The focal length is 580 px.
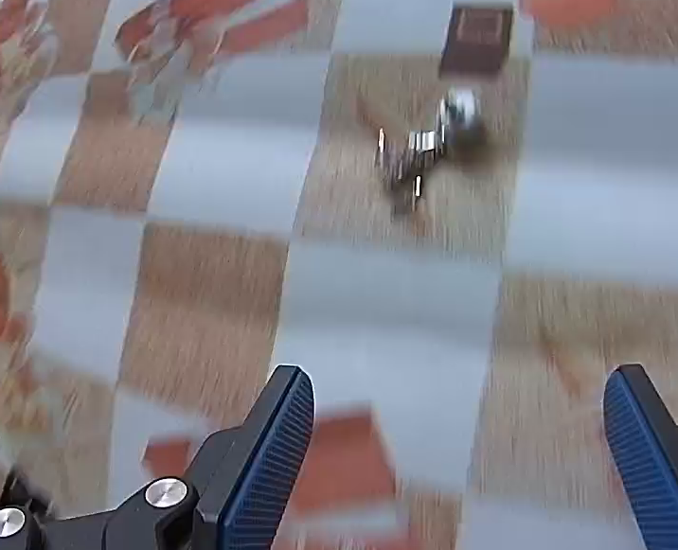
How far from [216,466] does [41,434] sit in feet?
0.596

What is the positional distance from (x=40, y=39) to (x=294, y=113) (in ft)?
0.633

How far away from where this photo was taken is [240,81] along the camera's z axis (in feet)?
0.656

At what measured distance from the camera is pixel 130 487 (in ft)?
0.649

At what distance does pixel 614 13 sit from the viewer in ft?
0.465

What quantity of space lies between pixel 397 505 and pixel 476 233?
0.079 meters

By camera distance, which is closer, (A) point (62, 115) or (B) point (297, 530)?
(B) point (297, 530)

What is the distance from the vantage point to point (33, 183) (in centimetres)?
25.3

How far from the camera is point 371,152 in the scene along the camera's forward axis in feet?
0.566

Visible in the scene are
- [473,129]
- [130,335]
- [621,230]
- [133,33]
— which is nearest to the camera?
[621,230]

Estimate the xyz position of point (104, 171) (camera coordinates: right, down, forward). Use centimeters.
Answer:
(-9.9, -4.0, 22.7)

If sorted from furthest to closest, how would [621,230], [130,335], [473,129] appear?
[130,335]
[473,129]
[621,230]

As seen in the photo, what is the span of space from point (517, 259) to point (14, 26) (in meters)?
0.325

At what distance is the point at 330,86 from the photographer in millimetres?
182

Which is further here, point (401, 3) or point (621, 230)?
point (401, 3)

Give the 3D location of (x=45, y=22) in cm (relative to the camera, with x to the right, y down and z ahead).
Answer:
(-17.1, -13.4, 27.6)

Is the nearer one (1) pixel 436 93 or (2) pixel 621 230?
(2) pixel 621 230

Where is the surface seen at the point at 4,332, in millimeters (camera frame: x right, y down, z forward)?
(-164, 30, 248)

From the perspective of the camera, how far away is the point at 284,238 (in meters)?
0.182

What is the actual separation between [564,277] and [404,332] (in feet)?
0.151

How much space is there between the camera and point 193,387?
0.624ft

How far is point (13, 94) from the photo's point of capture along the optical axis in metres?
0.279
